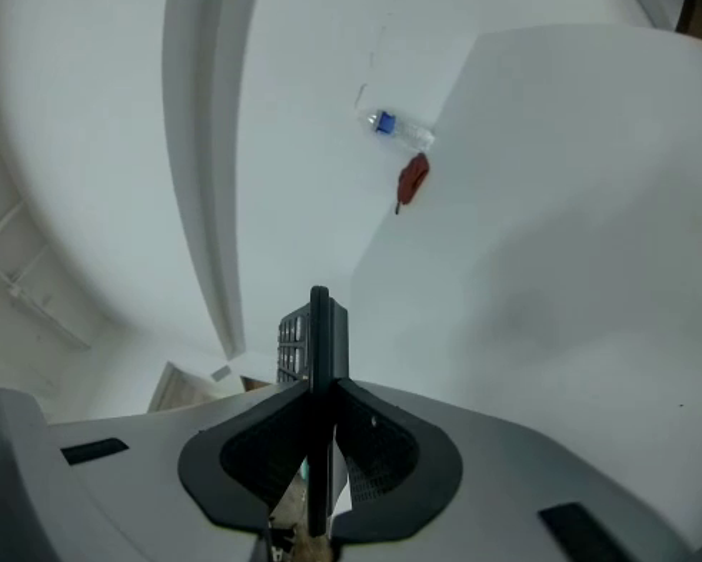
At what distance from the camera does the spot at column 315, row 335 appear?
In camera coordinates, the spot at column 315, row 335 has a depth of 10.8 cm.

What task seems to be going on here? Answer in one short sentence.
The gripper may be about to pick up one of the items lying in front of it, but the exact task isn't clear.

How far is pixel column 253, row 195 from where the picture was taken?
In camera coordinates, pixel column 253, row 195 has a depth of 66.0 cm.

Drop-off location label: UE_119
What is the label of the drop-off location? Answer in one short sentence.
The drop-off location label is UE_119.

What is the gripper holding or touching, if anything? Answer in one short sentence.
The gripper doesn't appear to be holding anything.

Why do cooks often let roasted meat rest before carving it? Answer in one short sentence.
Resting helps the meat keep more of its juices when it is cut.

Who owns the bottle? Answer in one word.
Unknown

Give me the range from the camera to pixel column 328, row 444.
The distance between the lens and pixel column 328, row 444 is 9.5 cm.

